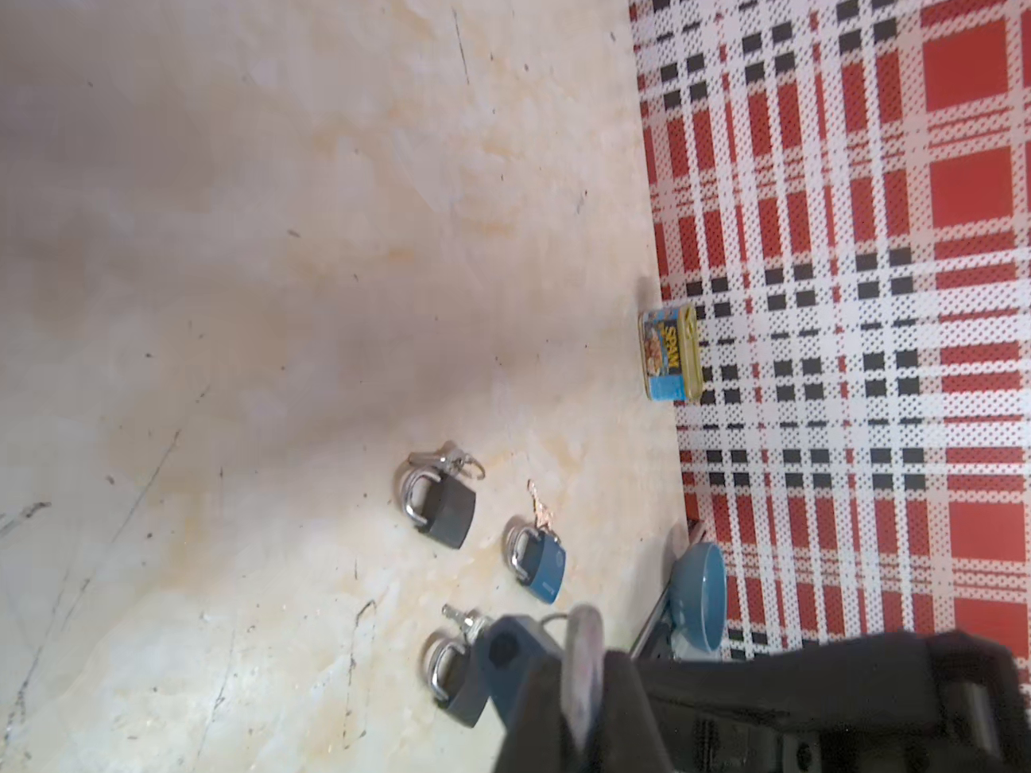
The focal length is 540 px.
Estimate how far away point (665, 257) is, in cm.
72.8
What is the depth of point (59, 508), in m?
0.159
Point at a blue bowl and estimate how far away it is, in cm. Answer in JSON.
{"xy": [696, 594], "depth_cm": 59.9}
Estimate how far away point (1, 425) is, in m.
0.150
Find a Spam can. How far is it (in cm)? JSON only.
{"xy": [670, 326], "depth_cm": 57.9}
